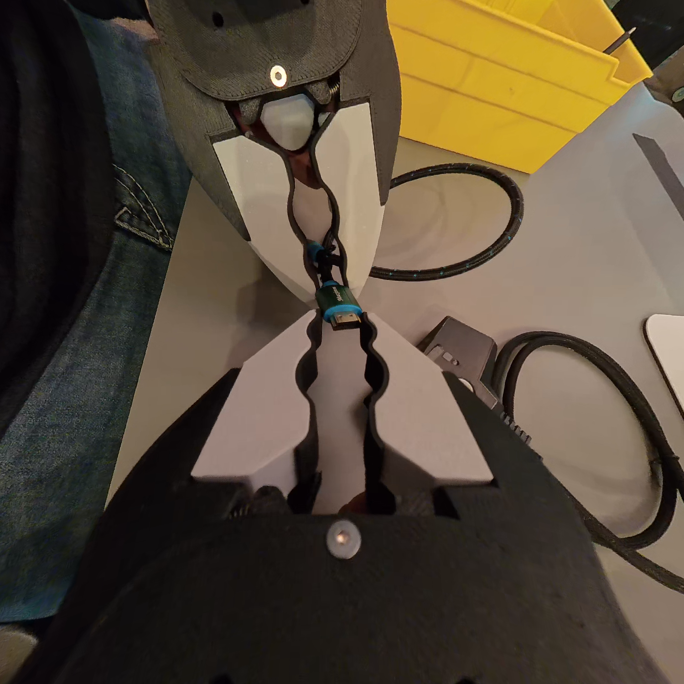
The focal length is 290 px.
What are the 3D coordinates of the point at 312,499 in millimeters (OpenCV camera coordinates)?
(-16, 83, 152)

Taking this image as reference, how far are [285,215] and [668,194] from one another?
558mm

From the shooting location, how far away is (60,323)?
0.549 feet

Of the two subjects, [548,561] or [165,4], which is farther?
[165,4]

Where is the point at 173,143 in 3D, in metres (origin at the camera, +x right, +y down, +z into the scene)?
(-0.138, -0.163, 0.236)

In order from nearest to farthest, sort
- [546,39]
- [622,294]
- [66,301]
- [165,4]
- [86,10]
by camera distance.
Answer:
1. [165,4]
2. [66,301]
3. [86,10]
4. [546,39]
5. [622,294]

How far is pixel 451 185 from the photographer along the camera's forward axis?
28.3cm

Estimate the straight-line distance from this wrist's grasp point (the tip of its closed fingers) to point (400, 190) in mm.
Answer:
174

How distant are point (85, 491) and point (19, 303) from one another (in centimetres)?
11.0

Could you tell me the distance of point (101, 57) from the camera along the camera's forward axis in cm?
21.6

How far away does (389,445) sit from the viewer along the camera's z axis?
70 mm

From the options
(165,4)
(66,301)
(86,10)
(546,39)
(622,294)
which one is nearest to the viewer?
(165,4)

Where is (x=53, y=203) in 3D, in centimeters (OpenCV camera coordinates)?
(-15.6, -7.5, 15.5)

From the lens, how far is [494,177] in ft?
0.594

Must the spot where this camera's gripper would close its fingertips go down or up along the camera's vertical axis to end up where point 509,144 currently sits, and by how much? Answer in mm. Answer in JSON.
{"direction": "up", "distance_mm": 186}

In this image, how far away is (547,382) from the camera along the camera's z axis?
22.1 cm

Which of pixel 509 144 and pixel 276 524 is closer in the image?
pixel 276 524

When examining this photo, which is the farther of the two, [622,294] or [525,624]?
[622,294]

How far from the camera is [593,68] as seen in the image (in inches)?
8.90

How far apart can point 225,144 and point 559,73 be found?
28.4 cm

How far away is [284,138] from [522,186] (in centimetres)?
29.3

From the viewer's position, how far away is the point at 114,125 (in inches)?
8.20

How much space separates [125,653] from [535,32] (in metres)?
0.357

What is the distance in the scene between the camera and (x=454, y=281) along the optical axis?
237 millimetres

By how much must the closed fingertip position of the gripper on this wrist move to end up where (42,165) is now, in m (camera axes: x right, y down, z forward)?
(-0.160, -0.079, 0.000)

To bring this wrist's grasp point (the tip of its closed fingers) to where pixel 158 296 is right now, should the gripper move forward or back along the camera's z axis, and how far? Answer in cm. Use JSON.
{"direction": "forward", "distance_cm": 5.5}

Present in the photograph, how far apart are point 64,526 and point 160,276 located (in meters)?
0.162
